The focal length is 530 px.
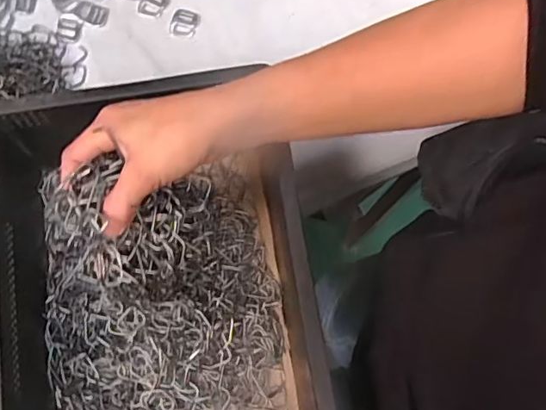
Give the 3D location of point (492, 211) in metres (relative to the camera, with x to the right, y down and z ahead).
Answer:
(0.144, 0.006, 0.373)

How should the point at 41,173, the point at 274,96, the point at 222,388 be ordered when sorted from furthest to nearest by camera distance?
1. the point at 41,173
2. the point at 222,388
3. the point at 274,96

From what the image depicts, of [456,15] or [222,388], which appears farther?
[222,388]

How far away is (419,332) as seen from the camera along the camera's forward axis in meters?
0.386

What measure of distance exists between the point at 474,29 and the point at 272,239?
24.9 cm

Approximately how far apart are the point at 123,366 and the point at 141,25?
1.208 feet

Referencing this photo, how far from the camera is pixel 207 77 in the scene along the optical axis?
0.446 m

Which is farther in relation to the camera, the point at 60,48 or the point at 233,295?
the point at 60,48

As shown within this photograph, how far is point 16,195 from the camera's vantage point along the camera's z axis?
1.638ft

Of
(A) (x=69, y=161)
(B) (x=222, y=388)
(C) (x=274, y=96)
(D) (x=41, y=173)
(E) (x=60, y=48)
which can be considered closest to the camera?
(C) (x=274, y=96)

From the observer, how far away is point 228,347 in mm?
463

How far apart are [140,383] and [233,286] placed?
11.9 centimetres

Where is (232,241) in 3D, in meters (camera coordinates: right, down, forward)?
(-0.039, 0.035, 0.498)

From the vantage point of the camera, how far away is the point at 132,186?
32.8 cm

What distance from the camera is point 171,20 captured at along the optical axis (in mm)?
591

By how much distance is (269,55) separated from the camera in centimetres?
59.4

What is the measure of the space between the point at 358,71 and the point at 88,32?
0.378 meters

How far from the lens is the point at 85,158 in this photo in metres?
0.352

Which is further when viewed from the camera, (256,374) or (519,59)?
(256,374)

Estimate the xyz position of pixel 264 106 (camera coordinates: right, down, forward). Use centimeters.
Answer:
(-0.6, -5.7, 31.9)

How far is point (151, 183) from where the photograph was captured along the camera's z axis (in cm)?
33.0

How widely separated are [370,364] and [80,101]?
32.3 cm

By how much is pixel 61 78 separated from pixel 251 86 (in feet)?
1.063
